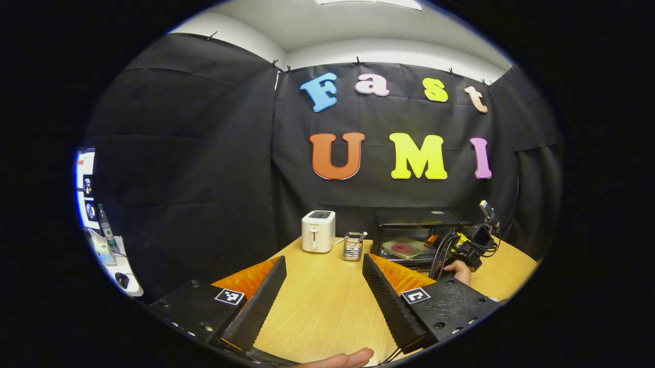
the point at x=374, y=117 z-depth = 85.4 cm
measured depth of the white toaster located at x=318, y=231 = 60.0 cm
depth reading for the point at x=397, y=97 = 81.3 cm
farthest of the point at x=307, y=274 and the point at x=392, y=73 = the point at x=392, y=73
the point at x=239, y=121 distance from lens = 69.2 cm
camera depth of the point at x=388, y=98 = 82.4 cm
